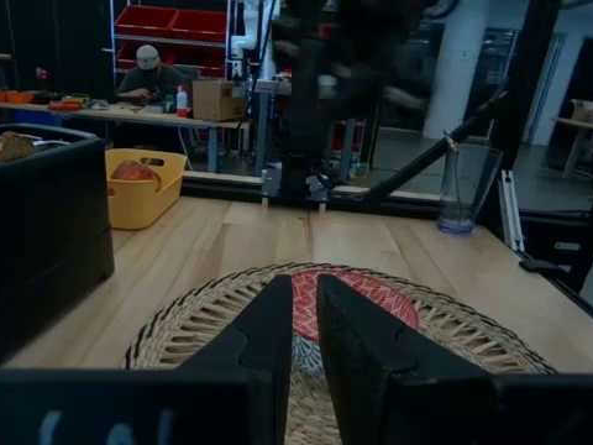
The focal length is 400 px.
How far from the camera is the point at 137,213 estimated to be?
58.4 cm

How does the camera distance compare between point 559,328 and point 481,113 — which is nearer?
point 559,328

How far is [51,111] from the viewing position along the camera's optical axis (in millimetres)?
2827

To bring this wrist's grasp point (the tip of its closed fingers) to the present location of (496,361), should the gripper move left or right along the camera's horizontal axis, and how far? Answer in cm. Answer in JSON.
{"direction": "right", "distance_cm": 18.8}

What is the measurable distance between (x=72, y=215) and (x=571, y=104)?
655.0 centimetres

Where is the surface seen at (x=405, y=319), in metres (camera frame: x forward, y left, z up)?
(0.333, -0.089, -0.080)

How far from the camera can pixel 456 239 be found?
0.710 metres

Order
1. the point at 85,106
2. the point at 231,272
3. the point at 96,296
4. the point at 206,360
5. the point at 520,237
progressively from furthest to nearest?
the point at 85,106 → the point at 520,237 → the point at 231,272 → the point at 96,296 → the point at 206,360

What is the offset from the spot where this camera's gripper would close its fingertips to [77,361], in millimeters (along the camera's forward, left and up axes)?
(220, 192, -99)

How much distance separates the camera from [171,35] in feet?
14.644

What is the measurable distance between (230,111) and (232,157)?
1.766ft

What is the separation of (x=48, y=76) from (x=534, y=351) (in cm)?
400.8

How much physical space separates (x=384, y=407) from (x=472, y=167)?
28.46 inches

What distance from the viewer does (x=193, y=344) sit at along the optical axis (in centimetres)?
36.2

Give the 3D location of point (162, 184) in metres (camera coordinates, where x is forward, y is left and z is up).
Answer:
(0.721, 0.246, 0.069)

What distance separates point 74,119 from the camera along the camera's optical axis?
2.971 meters

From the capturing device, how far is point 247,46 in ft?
8.923

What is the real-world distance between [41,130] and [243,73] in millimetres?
2547

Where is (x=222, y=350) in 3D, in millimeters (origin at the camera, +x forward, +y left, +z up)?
(64, 12, -21)

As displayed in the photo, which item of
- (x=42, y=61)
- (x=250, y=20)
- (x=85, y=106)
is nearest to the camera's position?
(x=250, y=20)

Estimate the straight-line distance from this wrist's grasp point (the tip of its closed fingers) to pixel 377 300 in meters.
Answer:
0.268

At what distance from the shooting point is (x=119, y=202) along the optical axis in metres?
0.568

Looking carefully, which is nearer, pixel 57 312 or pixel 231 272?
pixel 57 312

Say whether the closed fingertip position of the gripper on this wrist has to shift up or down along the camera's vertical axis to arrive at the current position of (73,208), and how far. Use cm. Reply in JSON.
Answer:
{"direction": "up", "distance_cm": 3.4}

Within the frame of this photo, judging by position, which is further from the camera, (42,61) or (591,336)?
(42,61)

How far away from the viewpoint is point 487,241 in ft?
2.343

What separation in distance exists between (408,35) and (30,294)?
43.2 cm
